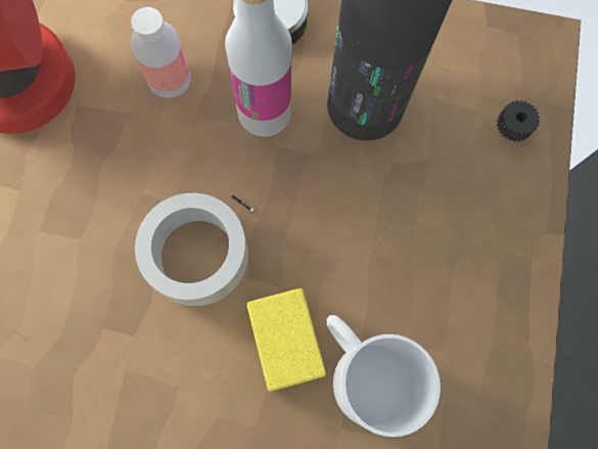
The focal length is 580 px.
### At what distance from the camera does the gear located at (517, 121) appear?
About 25.0 inches.

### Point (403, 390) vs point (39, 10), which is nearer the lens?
Point (403, 390).

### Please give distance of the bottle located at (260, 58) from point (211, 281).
About 8.3 inches.

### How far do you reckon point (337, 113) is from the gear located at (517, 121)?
About 7.9 inches.

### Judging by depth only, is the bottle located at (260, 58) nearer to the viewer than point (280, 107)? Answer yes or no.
Yes.

